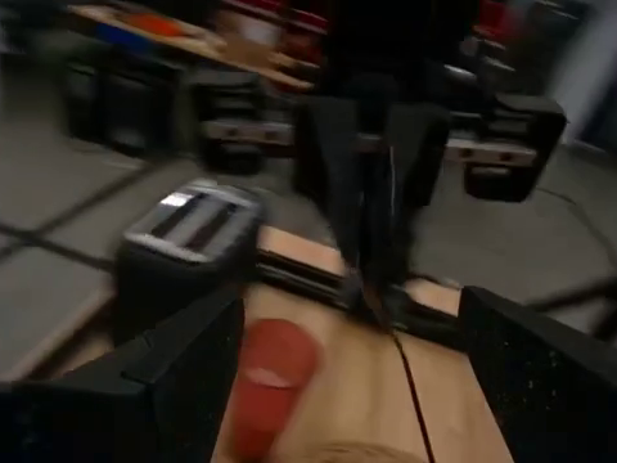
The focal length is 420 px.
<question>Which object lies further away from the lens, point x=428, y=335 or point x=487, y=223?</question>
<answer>point x=487, y=223</answer>
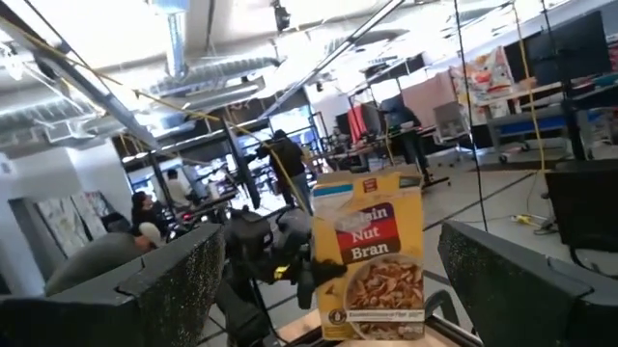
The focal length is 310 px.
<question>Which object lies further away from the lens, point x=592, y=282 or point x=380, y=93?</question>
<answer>point x=380, y=93</answer>
